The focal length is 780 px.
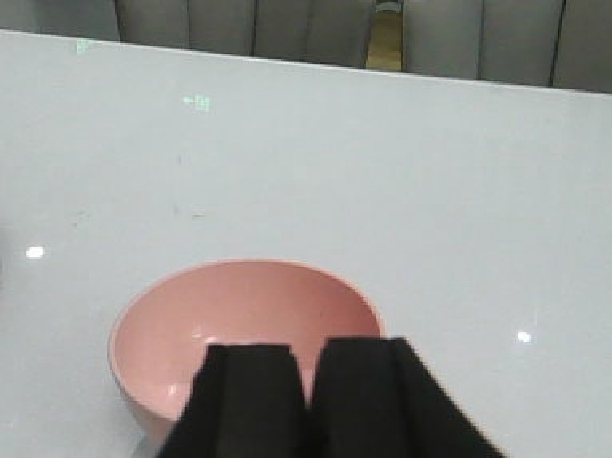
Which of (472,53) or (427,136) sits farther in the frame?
(472,53)

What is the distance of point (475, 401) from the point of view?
439 millimetres

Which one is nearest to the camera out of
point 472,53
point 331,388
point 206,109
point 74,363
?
point 331,388

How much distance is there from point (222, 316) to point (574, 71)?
3.283 feet

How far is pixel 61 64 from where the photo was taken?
927mm

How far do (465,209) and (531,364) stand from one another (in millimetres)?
191

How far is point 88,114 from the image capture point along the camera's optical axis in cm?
79.3

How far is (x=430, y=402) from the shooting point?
0.315ft

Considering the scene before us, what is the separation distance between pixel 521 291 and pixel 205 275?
0.222m

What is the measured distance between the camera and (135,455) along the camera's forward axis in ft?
1.300

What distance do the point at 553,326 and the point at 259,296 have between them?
19.1cm

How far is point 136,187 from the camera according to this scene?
25.69 inches

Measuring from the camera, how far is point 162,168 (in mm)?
685

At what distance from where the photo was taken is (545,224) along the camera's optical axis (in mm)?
616

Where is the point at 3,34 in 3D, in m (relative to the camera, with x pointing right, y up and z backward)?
(-0.400, 0.258, -1.027)

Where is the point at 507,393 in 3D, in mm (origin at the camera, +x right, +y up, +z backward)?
(111, -91, -445)

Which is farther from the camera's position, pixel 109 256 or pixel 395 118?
pixel 395 118

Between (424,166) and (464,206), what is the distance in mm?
78

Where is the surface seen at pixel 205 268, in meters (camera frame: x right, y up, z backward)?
(-0.056, -0.022, -0.439)

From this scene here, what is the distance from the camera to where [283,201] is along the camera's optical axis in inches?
25.08

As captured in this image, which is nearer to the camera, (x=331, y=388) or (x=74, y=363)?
(x=331, y=388)

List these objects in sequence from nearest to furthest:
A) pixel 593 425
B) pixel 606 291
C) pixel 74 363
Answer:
pixel 593 425
pixel 74 363
pixel 606 291

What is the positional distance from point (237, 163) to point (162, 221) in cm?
12.0
